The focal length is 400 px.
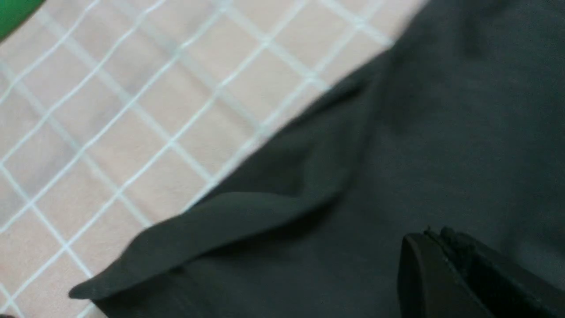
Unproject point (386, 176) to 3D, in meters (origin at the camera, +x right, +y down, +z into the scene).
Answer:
(0.055, 0.007, 0.214)

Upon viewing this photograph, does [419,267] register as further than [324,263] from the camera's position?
No

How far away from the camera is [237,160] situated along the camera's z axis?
23.5 cm

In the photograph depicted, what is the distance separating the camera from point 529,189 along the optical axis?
7.92 inches

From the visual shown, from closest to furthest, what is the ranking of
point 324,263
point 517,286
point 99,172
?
point 517,286 < point 324,263 < point 99,172

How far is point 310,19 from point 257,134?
8.1 cm

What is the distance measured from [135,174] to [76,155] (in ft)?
0.140

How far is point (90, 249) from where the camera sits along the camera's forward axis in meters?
0.235

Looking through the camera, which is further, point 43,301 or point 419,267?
point 43,301

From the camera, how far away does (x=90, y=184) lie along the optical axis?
0.245 metres

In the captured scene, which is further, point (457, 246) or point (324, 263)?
point (324, 263)

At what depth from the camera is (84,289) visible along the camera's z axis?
226 mm

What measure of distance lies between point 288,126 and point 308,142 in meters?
0.016

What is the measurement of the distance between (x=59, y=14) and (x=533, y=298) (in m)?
0.316

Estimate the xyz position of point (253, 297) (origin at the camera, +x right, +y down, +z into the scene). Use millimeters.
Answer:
(-16, 71, 212)

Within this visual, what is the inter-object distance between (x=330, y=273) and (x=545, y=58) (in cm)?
16.3

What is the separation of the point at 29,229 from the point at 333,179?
0.613 ft

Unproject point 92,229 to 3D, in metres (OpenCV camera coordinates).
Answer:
(-0.114, 0.039, 0.238)

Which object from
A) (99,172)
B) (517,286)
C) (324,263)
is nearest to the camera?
(517,286)

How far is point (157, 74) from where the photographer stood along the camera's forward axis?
0.840 ft

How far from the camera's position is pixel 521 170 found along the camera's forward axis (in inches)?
8.00

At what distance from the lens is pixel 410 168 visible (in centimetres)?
21.2

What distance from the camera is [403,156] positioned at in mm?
215
